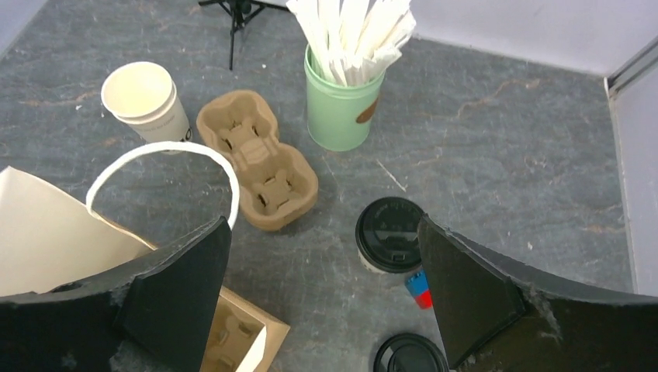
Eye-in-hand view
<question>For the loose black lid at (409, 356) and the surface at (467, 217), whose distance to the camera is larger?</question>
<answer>surface at (467, 217)</answer>
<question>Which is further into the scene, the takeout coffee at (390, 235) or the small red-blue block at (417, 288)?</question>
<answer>small red-blue block</answer>
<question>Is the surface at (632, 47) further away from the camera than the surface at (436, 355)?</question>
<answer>Yes.</answer>
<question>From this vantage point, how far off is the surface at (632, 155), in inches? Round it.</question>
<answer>22</answer>
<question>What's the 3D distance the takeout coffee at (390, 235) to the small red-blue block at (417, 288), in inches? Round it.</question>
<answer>4</answer>
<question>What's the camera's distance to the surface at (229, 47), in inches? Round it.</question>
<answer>25</answer>
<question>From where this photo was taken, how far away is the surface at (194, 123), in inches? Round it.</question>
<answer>22</answer>
